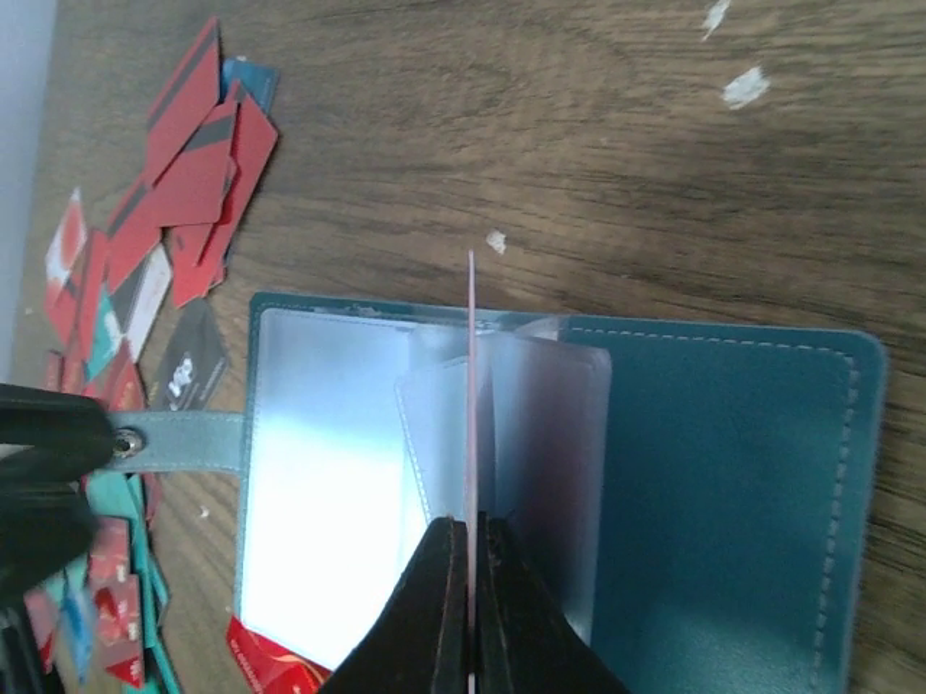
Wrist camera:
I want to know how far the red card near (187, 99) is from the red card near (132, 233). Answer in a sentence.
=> I get 9cm.
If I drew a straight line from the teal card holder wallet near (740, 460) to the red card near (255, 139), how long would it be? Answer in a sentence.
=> It comes to 22cm.
